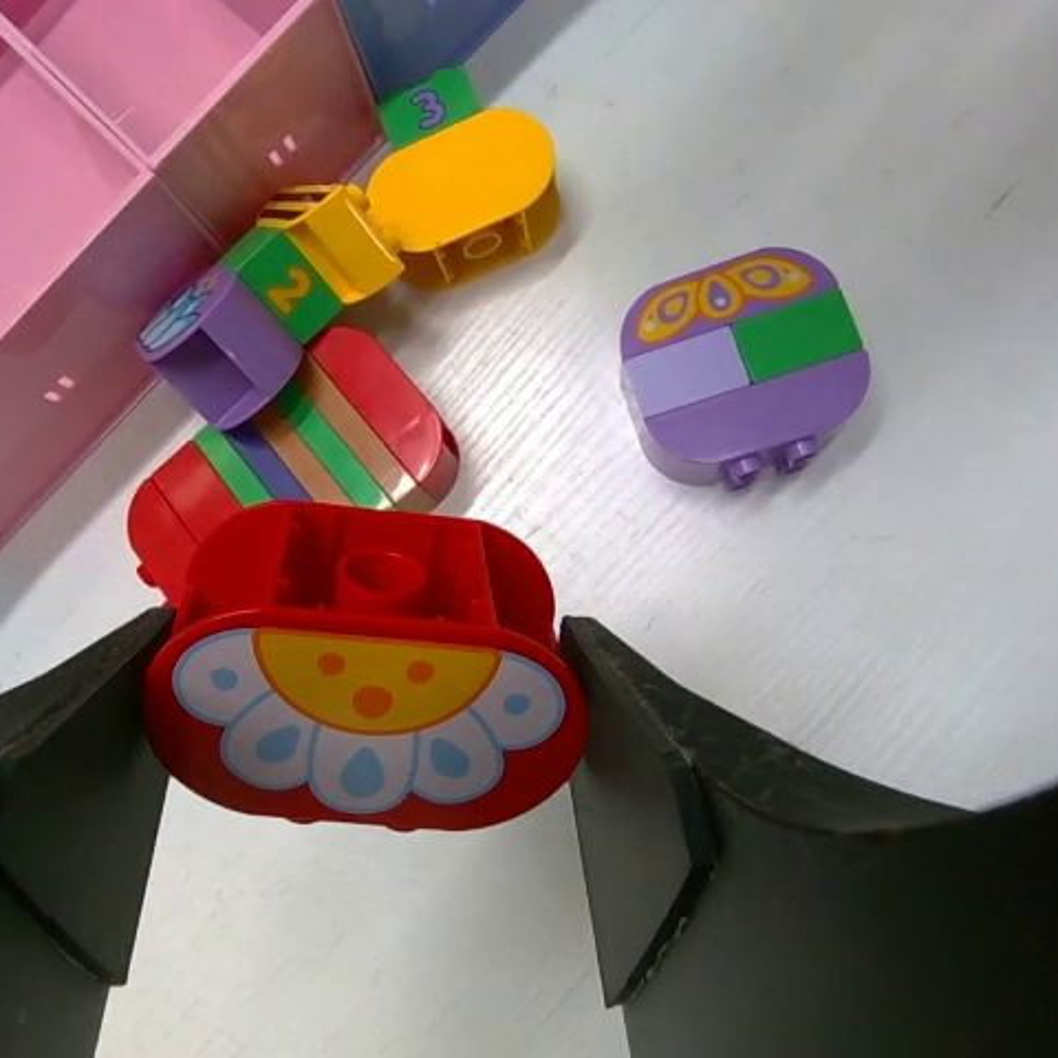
I'm wondering whether the green brick located at <807, 331> is less wide than 3 centimeters.
[a] Yes [b] No
=> [a] Yes
Between the green brick located at <807, 331> and the green lego located at <435, 104>, which is further from where the shot was taken?
[a] the green lego [b] the green brick
=> [a] the green lego
Along its longest axis, how long is the green brick located at <807, 331>?
[a] 6 centimeters [b] 3 centimeters [c] 10 centimeters [d] 18 centimeters
=> [b] 3 centimeters
